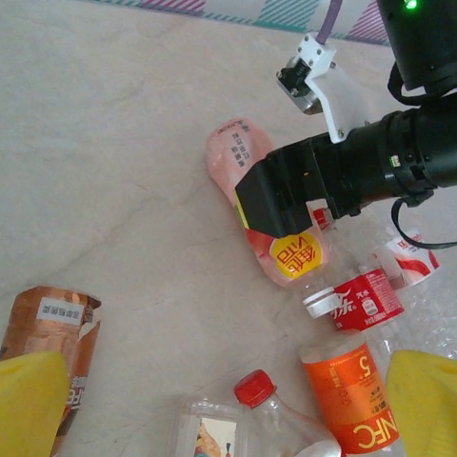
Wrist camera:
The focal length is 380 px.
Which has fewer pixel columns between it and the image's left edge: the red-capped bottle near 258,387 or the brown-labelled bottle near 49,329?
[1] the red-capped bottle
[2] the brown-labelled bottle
2
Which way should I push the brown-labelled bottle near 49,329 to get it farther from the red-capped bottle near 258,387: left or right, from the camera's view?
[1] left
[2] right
1
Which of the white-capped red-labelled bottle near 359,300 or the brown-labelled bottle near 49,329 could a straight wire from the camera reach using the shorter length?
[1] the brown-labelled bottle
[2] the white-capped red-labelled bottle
1
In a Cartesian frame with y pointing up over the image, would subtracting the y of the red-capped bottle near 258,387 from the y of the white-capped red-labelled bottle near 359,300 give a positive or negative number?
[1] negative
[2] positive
2
